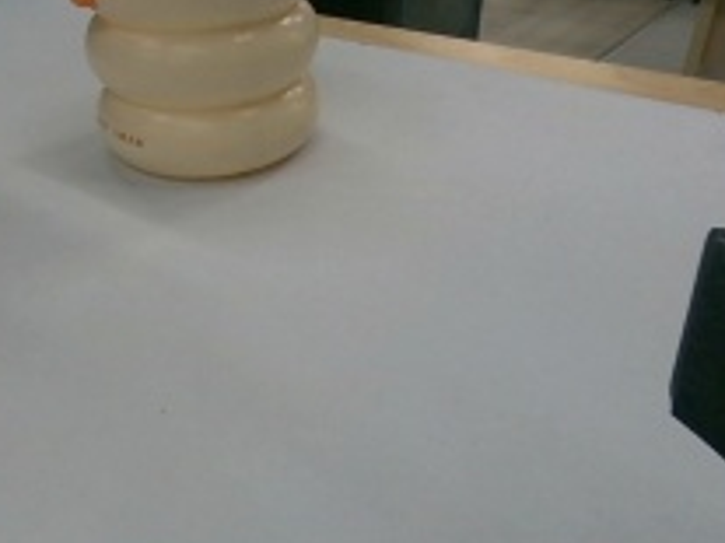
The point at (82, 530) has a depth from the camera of 17.6 centimetres.
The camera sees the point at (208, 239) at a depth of 28.9 centimetres.
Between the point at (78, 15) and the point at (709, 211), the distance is 45.6 centimetres.
